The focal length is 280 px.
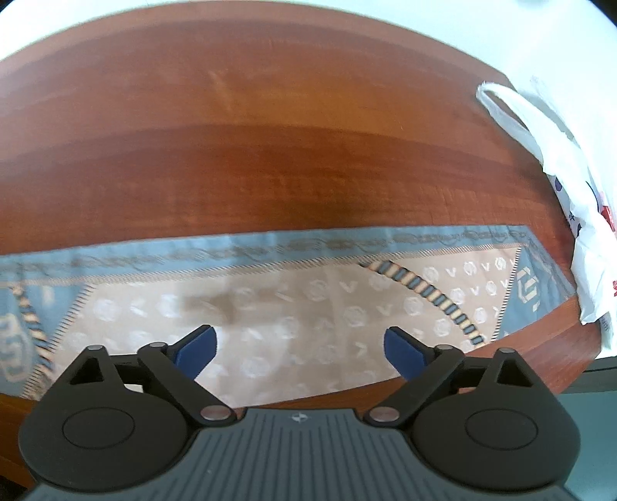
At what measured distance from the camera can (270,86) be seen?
27.3 centimetres

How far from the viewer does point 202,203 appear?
0.219 m

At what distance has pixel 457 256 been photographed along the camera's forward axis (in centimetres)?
25.4

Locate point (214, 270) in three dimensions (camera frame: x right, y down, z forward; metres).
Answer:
(-0.063, 0.008, 0.205)

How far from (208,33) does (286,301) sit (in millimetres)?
372

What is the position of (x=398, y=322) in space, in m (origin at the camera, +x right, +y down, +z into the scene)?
(0.079, 0.050, 0.221)

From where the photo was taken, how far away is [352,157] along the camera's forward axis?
10.33 inches

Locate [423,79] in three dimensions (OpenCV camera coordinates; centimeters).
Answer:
(18.7, -27.5, 34.5)

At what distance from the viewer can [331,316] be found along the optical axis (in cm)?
21.2

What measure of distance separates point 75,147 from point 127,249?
0.143 metres

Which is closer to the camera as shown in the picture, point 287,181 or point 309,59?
point 287,181

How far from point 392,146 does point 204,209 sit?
20.2 cm

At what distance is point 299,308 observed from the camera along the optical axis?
20.9 cm

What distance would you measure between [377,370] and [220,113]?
10.68 inches

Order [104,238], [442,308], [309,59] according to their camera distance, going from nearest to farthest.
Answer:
1. [104,238]
2. [442,308]
3. [309,59]

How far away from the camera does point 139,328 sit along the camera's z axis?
18.0 cm

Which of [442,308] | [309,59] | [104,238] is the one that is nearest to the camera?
[104,238]

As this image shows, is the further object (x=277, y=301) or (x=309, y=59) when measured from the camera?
(x=309, y=59)

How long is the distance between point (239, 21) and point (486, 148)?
1.339 feet

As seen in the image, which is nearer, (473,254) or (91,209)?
(91,209)

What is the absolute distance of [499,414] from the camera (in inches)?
1.87

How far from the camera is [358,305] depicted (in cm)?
21.9

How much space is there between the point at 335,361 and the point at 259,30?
0.423m
